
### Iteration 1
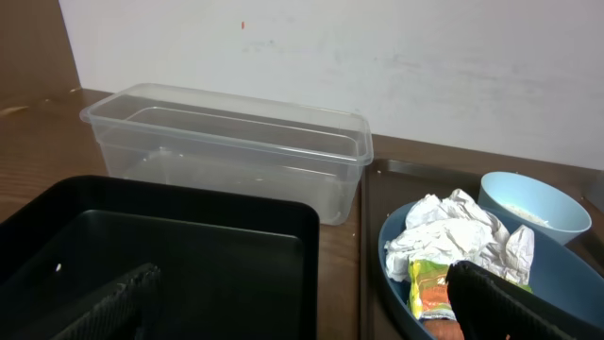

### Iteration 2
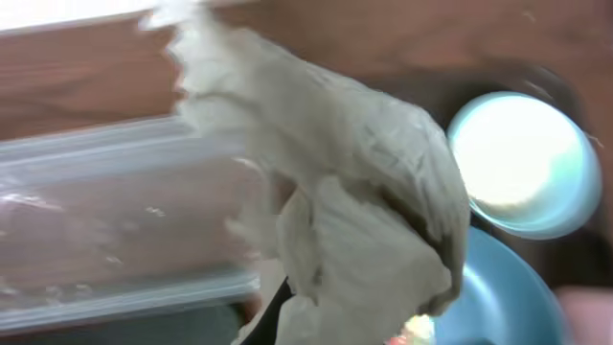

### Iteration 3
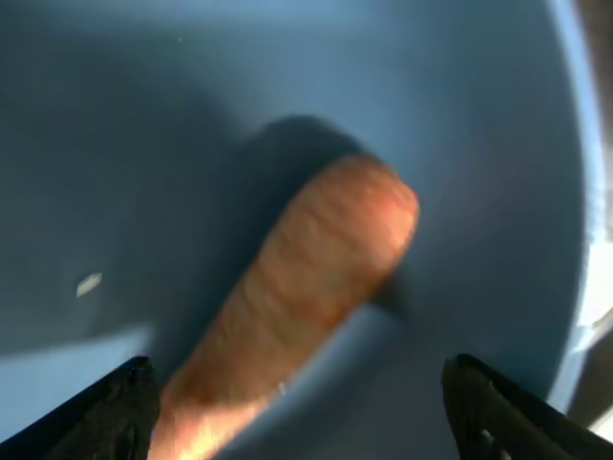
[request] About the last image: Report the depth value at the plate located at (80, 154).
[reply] 3.7 in.
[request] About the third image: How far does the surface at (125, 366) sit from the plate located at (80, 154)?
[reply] 1.9 in.
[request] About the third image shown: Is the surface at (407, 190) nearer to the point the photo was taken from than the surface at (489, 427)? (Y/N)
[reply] N.
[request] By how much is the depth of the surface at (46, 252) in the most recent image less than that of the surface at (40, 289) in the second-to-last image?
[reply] 8.3 in.
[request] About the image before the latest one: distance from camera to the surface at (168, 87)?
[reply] 13.7 in.
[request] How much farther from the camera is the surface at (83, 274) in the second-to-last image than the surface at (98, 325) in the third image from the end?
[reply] 9.6 in.
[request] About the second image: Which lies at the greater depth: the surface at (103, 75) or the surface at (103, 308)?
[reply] The surface at (103, 75).
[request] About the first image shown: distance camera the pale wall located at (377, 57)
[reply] 21.5 in.
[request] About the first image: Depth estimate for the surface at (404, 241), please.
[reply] 11.2 in.
